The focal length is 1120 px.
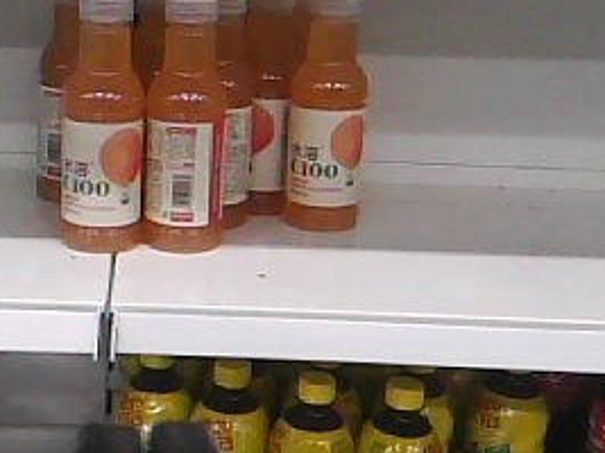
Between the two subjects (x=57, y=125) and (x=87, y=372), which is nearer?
(x=57, y=125)

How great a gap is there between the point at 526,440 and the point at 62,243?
16.75 inches

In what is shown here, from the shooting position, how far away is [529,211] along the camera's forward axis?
41.27 inches

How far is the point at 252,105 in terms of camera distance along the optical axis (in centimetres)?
93.3

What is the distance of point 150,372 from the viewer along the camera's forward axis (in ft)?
3.019

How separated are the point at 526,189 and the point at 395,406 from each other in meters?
0.323

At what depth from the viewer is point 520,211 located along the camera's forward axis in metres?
1.046

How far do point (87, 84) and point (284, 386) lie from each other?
0.295m

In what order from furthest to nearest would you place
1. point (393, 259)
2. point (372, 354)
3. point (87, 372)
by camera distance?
point (87, 372) → point (393, 259) → point (372, 354)

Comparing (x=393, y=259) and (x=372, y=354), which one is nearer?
(x=372, y=354)

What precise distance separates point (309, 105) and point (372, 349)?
0.236 meters

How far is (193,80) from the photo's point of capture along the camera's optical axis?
0.845 metres

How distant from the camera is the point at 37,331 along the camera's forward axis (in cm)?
75.5

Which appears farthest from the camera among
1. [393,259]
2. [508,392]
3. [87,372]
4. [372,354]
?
[87,372]

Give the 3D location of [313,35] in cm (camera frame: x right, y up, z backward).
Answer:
(0.8, 15.6, -92.8)

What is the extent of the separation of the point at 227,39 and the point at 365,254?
0.203 metres

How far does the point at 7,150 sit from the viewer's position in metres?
1.061

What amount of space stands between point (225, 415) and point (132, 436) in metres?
0.801

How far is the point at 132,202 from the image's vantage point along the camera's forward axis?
861 mm

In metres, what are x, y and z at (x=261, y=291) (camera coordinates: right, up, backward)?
(-0.030, -0.047, -0.813)

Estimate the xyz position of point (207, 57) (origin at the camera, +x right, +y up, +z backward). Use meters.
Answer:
(-0.072, 0.127, -0.845)

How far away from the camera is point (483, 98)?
3.645ft
